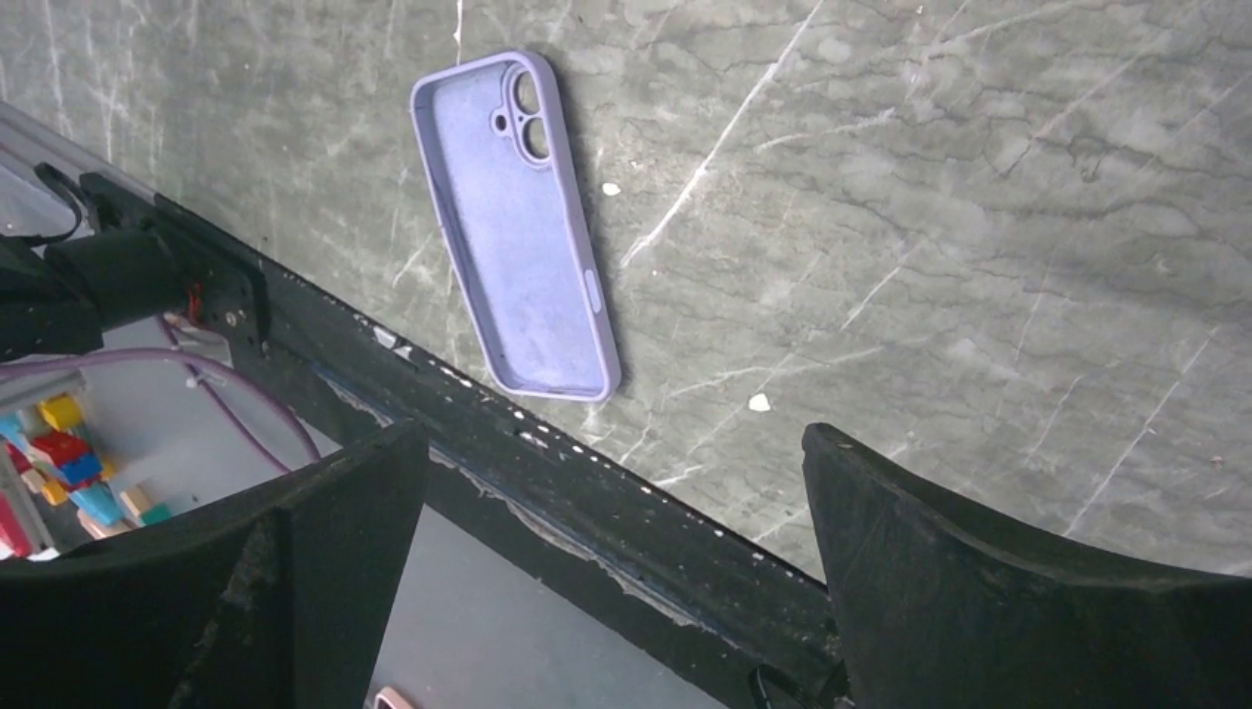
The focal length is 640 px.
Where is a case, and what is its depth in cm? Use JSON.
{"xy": [502, 188], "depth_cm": 28.3}
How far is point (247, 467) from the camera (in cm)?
55.7
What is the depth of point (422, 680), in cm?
55.6
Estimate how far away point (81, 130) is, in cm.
46.6
